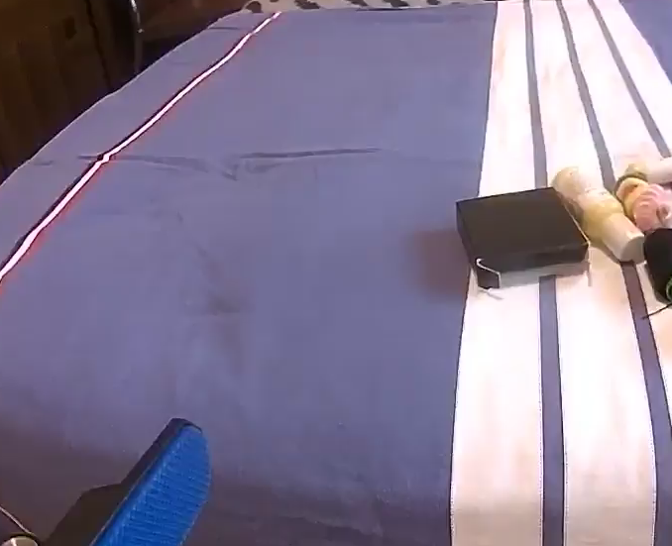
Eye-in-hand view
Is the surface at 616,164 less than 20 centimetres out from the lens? No
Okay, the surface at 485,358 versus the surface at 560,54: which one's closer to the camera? surface at 485,358
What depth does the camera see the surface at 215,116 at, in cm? 66.1
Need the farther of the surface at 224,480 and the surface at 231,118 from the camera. surface at 231,118
